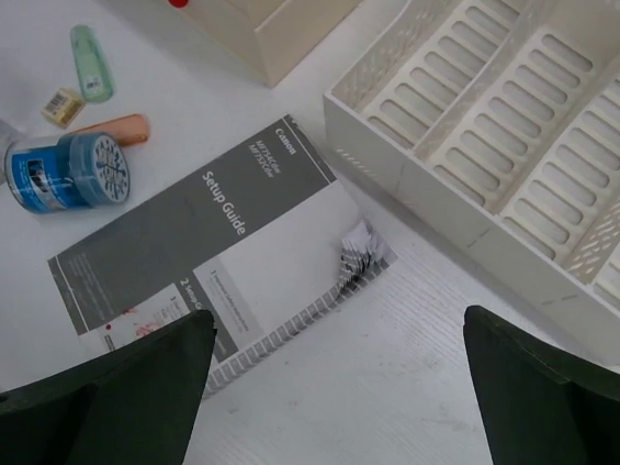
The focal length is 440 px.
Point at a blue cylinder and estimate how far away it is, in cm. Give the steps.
Position in the image: (71, 170)
Endpoints: (63, 136), (71, 209)
Size in the image = sqrt((71 - 63)^2 + (209 - 136)^2) = 73 px
True size ≈ 6.0 cm
Depth = focal length * true size / size in the image = 440 * 6.0 / 73 = 36.2 cm
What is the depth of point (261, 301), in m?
0.387
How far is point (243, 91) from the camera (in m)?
0.430
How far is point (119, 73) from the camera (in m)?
0.432
